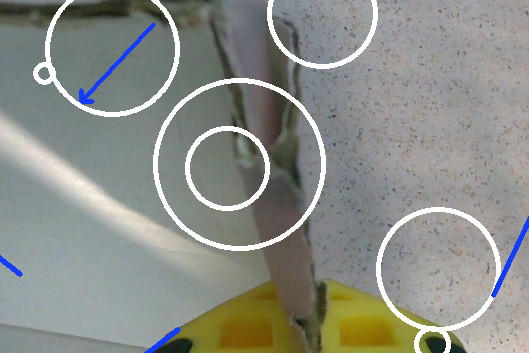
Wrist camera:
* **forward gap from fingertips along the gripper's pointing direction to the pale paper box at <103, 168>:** 0.118 m
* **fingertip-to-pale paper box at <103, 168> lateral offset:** left by 0.116 m
